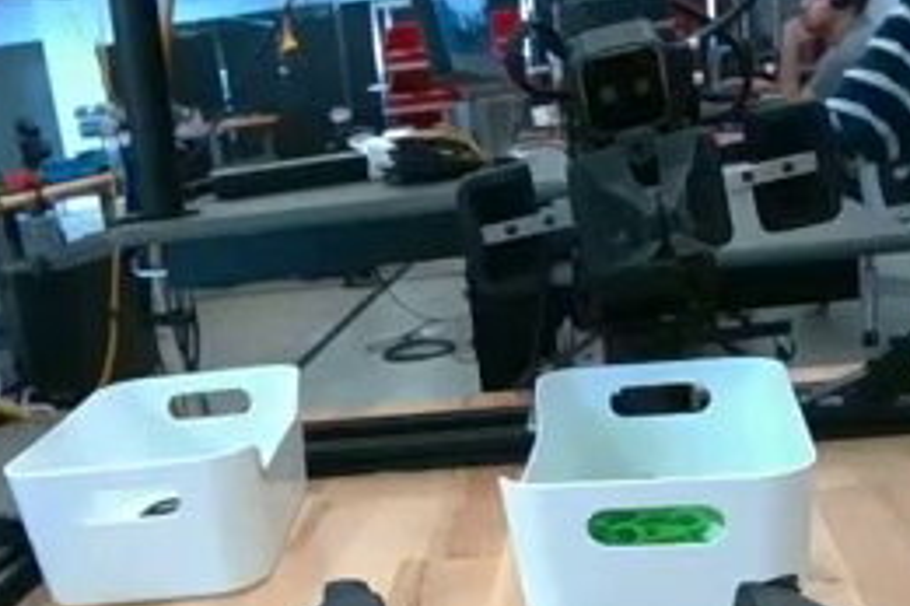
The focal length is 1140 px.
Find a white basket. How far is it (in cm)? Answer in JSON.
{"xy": [656, 450], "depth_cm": 66.0}
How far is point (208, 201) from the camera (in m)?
1.281
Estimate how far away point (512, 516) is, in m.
0.500
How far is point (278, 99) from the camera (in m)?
4.302
